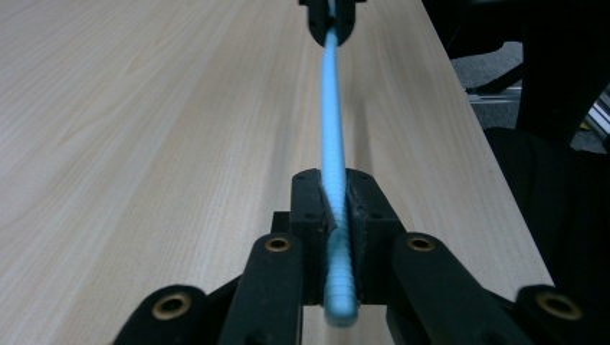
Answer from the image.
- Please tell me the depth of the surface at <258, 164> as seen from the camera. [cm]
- 17.2 centimeters.
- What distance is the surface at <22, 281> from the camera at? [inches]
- Estimated at 5.3 inches.
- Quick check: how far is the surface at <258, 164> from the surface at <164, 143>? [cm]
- About 6.4 centimeters.
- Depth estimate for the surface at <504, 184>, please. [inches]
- 5.9 inches or so.
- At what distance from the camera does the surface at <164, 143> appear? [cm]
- 19.0 centimeters, roughly.
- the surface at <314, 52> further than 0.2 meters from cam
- Yes.
